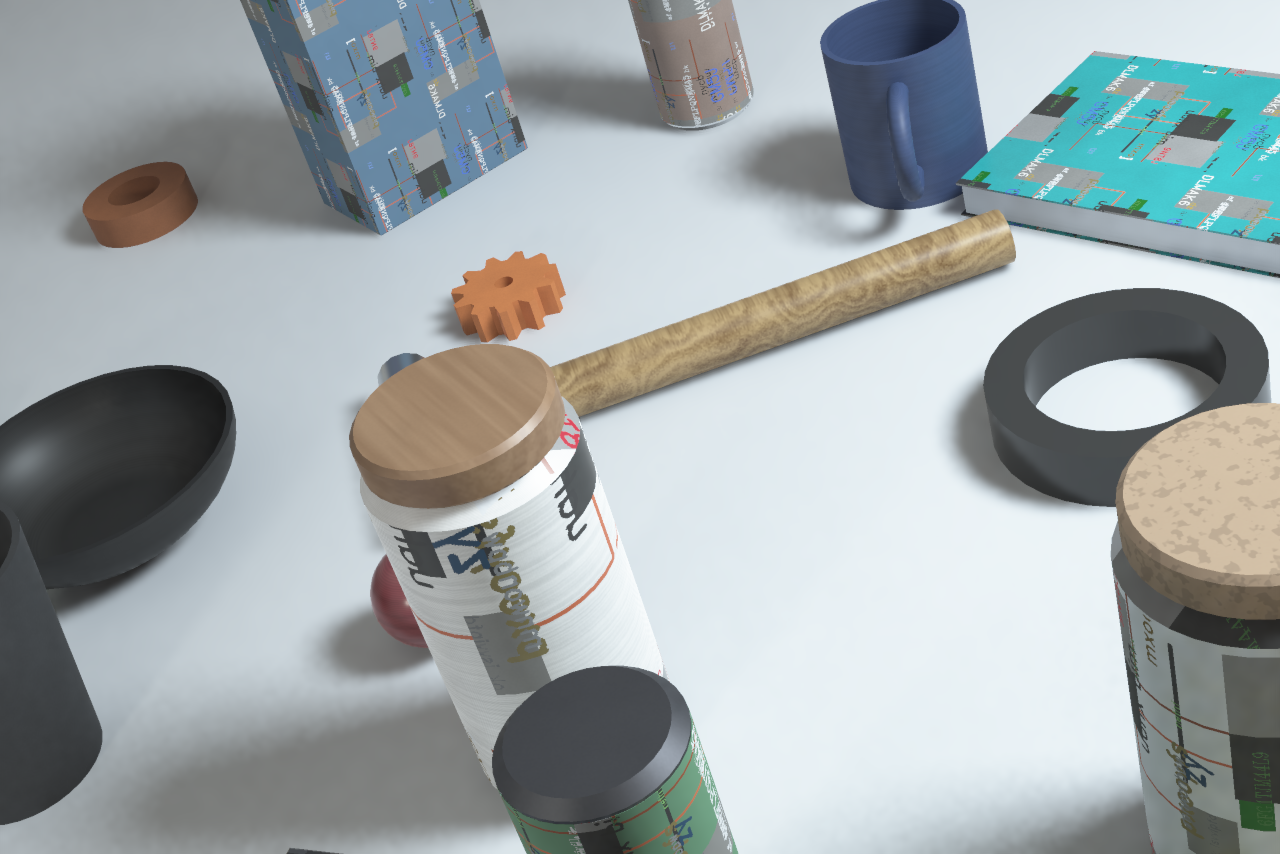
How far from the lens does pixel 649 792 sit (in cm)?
45.3

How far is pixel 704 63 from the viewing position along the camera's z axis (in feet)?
3.181

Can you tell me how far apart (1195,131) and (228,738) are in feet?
1.642

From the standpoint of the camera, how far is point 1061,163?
84.5cm

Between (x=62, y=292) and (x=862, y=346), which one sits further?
(x=62, y=292)

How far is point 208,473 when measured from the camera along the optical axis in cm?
78.6

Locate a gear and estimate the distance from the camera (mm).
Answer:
(508, 296), 879 mm

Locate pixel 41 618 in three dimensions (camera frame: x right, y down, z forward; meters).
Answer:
(-0.220, 0.070, 0.676)

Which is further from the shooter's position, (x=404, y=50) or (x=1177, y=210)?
(x=404, y=50)

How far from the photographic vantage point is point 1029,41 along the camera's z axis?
0.982 m

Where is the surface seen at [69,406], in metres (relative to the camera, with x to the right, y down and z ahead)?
(-0.270, -0.010, 0.871)

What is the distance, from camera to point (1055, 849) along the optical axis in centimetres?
56.9

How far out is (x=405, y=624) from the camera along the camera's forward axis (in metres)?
0.694

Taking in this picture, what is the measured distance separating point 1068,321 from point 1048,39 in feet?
0.964

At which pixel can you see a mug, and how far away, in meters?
(905, 101), 0.826 meters

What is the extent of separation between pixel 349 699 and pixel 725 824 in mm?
254

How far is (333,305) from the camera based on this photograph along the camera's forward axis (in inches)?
37.36

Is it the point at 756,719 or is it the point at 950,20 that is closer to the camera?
the point at 756,719

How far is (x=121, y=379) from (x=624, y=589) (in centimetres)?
36.7
